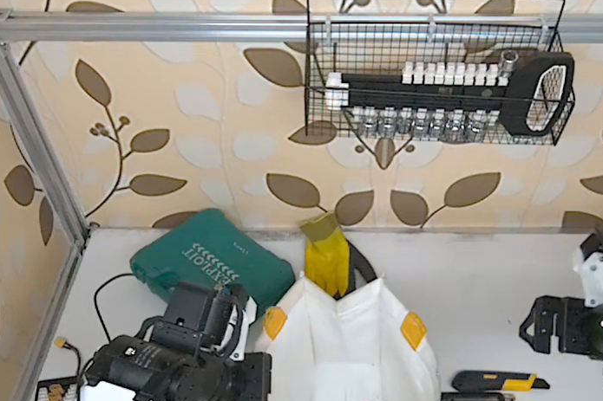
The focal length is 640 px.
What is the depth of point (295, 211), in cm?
122.8
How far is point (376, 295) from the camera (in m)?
0.86
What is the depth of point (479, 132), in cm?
89.3
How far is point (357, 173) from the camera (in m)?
1.16
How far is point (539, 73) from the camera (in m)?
0.83
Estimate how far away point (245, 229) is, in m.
1.24
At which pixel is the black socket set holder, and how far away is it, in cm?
(460, 99), 86.0 cm
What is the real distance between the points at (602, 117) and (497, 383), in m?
0.48
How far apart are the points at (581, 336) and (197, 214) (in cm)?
73.6
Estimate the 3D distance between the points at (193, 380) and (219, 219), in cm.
68.0
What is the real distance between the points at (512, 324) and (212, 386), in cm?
61.3
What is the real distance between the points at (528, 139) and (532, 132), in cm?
1.2
